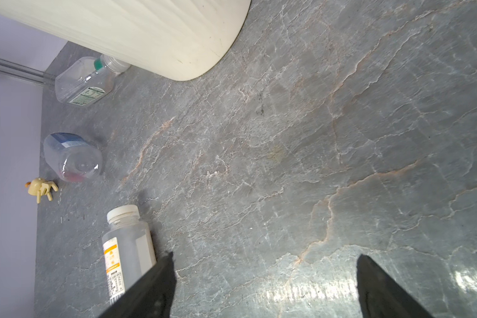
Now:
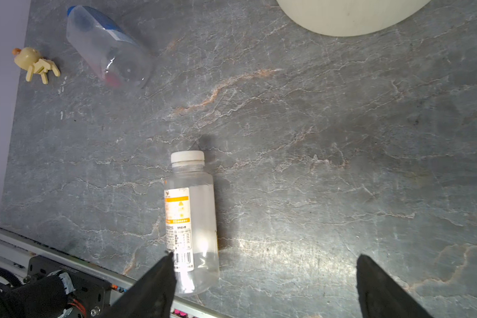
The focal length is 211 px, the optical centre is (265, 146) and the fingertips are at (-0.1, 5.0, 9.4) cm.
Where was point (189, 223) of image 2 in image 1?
[119, 267]
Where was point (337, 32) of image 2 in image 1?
[195, 74]
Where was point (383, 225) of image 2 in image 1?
[265, 209]
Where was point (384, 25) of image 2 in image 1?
[219, 53]
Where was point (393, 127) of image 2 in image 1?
[249, 123]
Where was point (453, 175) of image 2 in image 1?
[298, 141]
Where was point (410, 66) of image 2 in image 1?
[246, 72]
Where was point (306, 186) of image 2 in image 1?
[208, 200]
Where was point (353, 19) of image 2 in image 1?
[188, 62]
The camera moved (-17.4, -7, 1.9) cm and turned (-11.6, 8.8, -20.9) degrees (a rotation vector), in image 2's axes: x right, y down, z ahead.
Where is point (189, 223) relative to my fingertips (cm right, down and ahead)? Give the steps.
Same point in image 1: (119, 267)
Lens distortion: small
Without the rotation = (119, 267) rotated by (11.6, -8.8, 20.9) degrees = (48, 161)
Parallax in x = 48 − 189 = -141 px
Pixels from centre = 48 − 265 = -217 px
Depth = (focal length × move right − pixels from centre × move ahead) ÷ parallax = (211 × (-17.4) − (-217) × 1.9) ÷ (-141) = (-3671.4 − (-412.3)) ÷ (-141) = -3259.1 ÷ (-141) = 23.1 cm
Right of the camera ≈ -8.3 cm
Down from the camera ≈ 7.9 cm
Offset = (right, down, depth) − fingertips = (-8.3, 7.9, 23.1) − (-0.1, 5.0, 9.4) = (-8.2, 2.9, 13.7) cm
Would the fingertips close on that exact spot? no
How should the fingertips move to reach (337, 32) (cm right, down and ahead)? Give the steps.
Same point in image 1: (195, 74)
Lens distortion: small
Without the rotation = (195, 74) rotated by (11.6, -8.8, 20.9) degrees = (192, -15)
Parallax in x = 192 − 337 = -145 px
Pixels from centre = 192 − 265 = -73 px
Depth = (focal length × move right − pixels from centre × move ahead) ÷ parallax = (211 × (-17.4) − (-73) × 1.9) ÷ (-145) = (-3671.4 − (-138.7)) ÷ (-145) = -3532.7 ÷ (-145) = 24.4 cm
Right of the camera ≈ 8.3 cm
Down from the camera ≈ -12.4 cm
Offset = (right, down, depth) − fingertips = (8.3, -12.4, 24.4) − (-0.1, 5.0, 9.4) = (8.4, -17.4, 15.0) cm
Would the fingertips close on that exact spot? no
